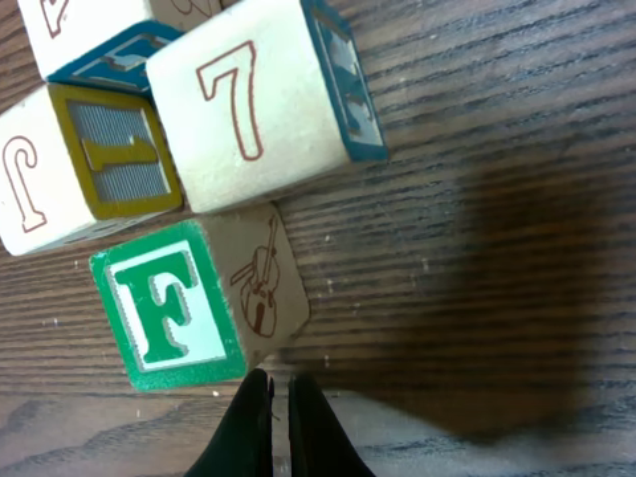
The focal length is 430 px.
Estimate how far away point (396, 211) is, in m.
0.091
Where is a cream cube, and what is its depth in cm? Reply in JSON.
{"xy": [73, 160], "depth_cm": 8.6}
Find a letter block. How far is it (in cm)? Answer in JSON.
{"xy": [199, 285], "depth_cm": 7.8}
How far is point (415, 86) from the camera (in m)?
0.086
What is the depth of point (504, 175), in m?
0.082
